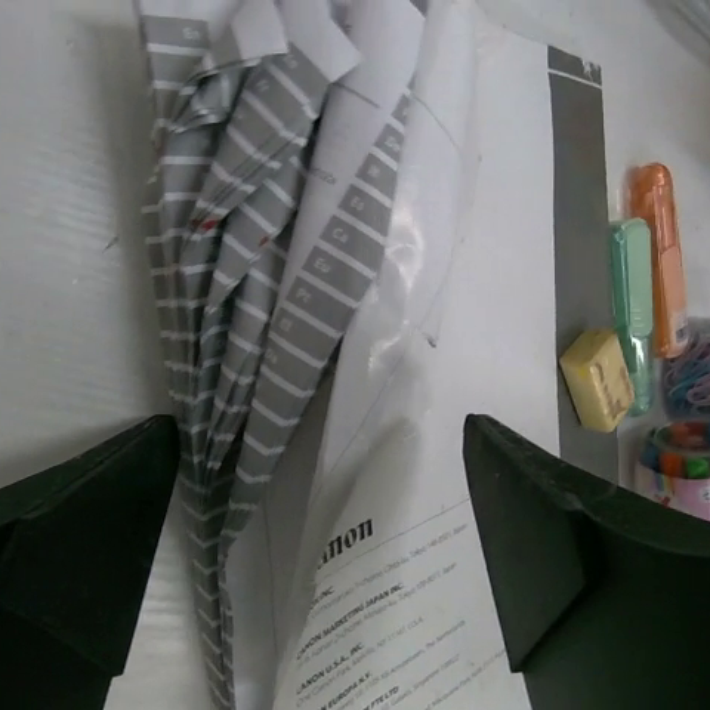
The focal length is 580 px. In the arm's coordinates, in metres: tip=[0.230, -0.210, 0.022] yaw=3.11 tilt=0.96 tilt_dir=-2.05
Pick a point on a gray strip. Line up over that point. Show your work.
Gray strip: pixel (579, 252)
Where the gripper would land: (314, 426)
Gap right in the picture: about 0.134 m
Gap up in the picture: about 0.055 m
Picture right, in the arm's axes = (cos(yaw), sin(yaw)) = (cos(3.11), sin(3.11)) = (-1.000, 0.032)
Picture up, in the arm's axes = (-sin(yaw), cos(yaw)) = (-0.032, -1.000)
Move = gap right * picture right + gap up * picture up = 0.134 * (-1.000, 0.032) + 0.055 * (-0.032, -1.000) = (-0.136, -0.051) m
New position = tip + move = (0.230, -0.210) + (-0.136, -0.051) = (0.094, -0.261) m
Length of the move = sqrt((-0.136)^2 + (-0.051)^2) = 0.145 m
Lined up before moving (within 0.02 m)? 0.145 >= 0.02, so no
